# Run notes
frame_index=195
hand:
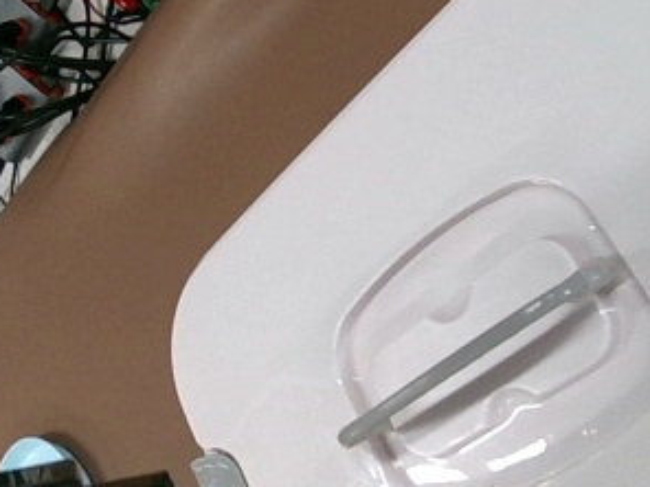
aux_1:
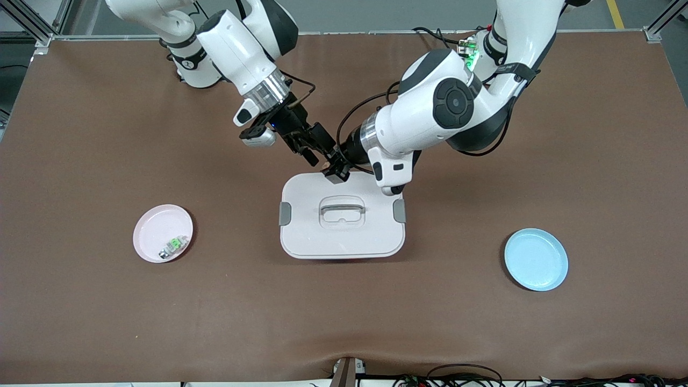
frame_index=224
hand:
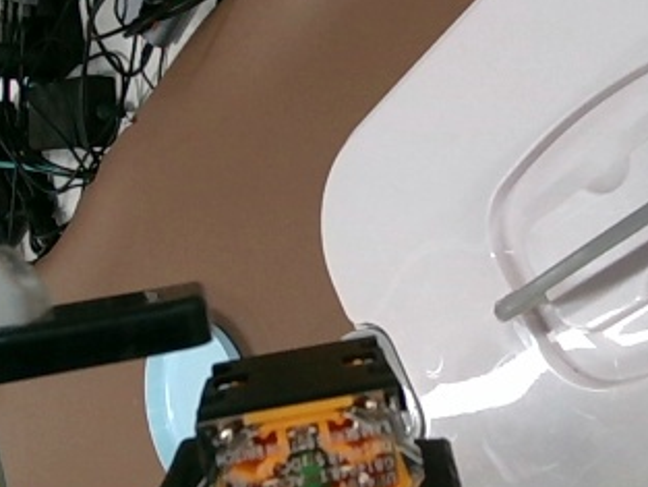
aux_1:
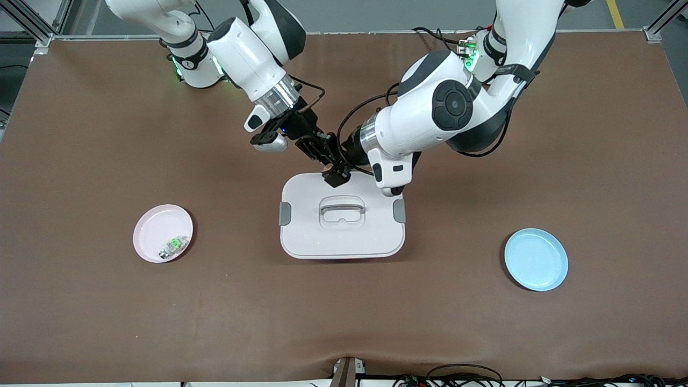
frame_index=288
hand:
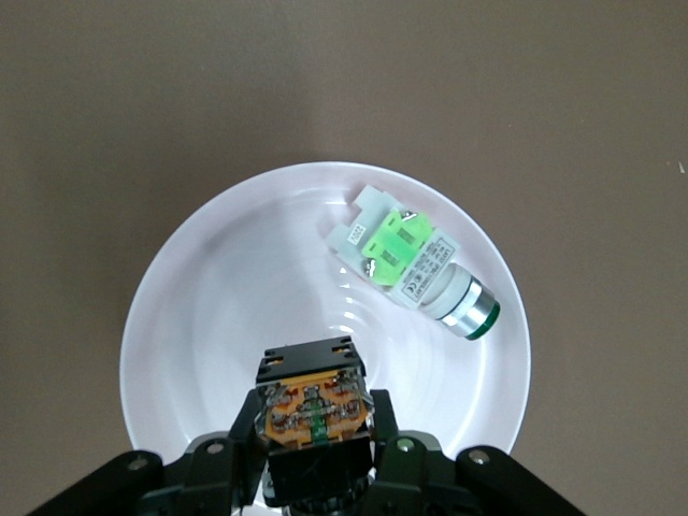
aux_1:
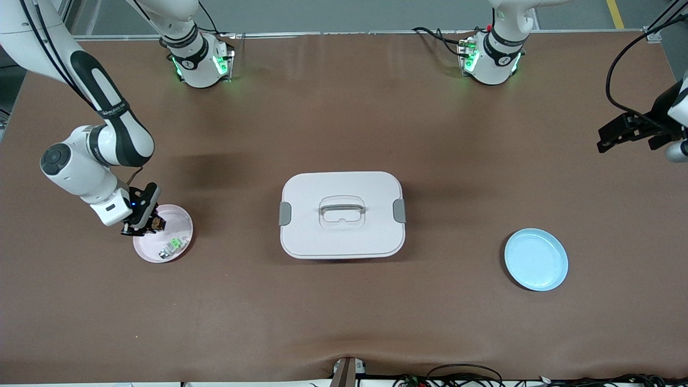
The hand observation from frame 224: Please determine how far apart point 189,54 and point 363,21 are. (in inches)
About 9.8 inches
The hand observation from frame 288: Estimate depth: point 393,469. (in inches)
About 4.0 inches
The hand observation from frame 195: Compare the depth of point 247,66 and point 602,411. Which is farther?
Point 247,66
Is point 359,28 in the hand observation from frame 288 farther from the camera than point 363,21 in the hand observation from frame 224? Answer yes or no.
No
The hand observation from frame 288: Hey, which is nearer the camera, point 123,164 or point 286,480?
Point 286,480
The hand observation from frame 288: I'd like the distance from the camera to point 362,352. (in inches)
About 8.0 inches
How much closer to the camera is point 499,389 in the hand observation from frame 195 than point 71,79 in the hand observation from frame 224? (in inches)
25.9 inches
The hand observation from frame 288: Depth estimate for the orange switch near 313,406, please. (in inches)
About 5.3 inches
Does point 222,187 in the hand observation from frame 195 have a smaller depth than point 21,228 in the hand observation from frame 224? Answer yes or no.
Yes
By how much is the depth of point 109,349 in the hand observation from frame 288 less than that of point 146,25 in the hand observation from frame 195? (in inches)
19.7 inches
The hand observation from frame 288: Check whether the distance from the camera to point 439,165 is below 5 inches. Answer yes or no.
No
